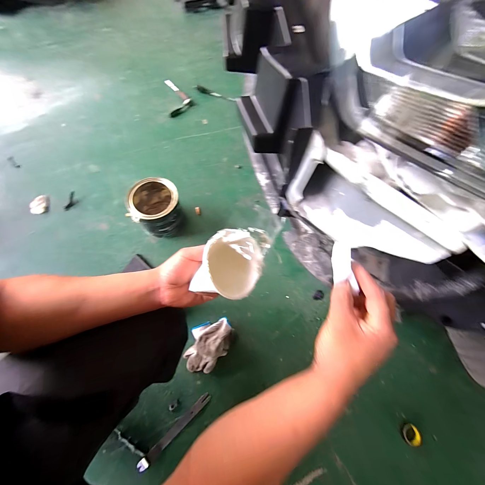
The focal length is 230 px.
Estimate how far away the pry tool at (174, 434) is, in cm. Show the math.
Opposite edges: (209, 394), (137, 471)
Real size parallel to the image plane: about 28.4 cm
Size in the image = sqrt((209 - 137)^2 + (471 - 394)^2) = 105 px
Distance from the camera = focal length * real size / size in the image = 230 * 28.4 / 105 = 62.2 cm
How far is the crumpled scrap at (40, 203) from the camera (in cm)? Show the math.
Opposite edges: (29, 204), (49, 204)
Real size parallel to the image plane: about 7.9 cm
Size in the image = 49 - 29 = 20 px
Distance from the camera = focal length * real size / size in the image = 230 * 7.9 / 20 = 90.8 cm
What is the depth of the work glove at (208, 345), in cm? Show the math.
Opposite edges: (224, 317), (204, 373)
Real size parallel to the image plane: about 17.9 cm
Size in the image = sqrt((224 - 204)^2 + (373 - 317)^2) = 59 px
Distance from the camera = focal length * real size / size in the image = 230 * 17.9 / 59 = 69.8 cm
